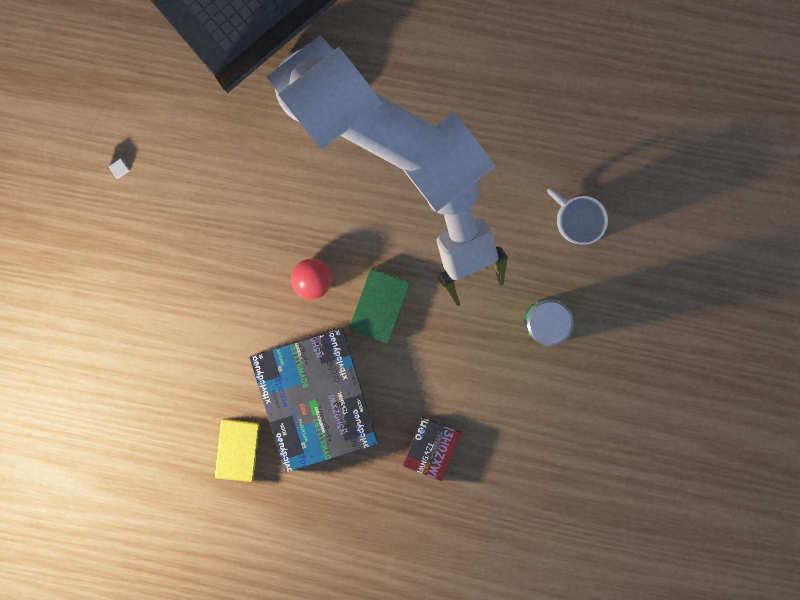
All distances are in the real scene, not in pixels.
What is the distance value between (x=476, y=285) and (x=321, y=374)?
29.4 centimetres

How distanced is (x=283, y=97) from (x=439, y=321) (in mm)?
807

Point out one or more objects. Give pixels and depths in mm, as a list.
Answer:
- sponge [379, 305]: 4779 mm

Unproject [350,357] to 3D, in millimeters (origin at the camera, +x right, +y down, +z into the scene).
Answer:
(-80, 93, 4758)

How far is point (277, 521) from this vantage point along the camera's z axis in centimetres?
481.7

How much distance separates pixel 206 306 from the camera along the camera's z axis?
189.28 inches

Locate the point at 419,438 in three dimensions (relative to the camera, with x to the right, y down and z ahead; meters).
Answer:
(0.032, 0.225, 4.784)

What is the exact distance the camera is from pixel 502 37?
15.739 ft

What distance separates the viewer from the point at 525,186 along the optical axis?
480.3 cm

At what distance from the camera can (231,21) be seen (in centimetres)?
478.3

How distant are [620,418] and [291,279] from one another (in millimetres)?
584

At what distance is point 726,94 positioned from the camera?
480.0 centimetres

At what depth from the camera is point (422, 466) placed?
4785mm

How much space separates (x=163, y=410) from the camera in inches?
189.45

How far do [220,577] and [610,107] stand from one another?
39.31 inches
